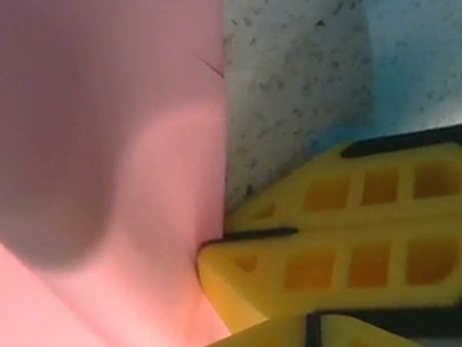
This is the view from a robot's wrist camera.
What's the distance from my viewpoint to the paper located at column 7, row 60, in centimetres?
About 9.2 centimetres

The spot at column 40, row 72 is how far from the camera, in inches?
About 3.8 inches

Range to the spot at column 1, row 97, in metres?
About 0.094 metres

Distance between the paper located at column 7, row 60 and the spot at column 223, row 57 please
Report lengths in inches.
About 1.6 inches

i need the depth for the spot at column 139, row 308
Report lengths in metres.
About 0.126 metres

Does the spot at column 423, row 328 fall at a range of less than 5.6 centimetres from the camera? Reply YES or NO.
NO

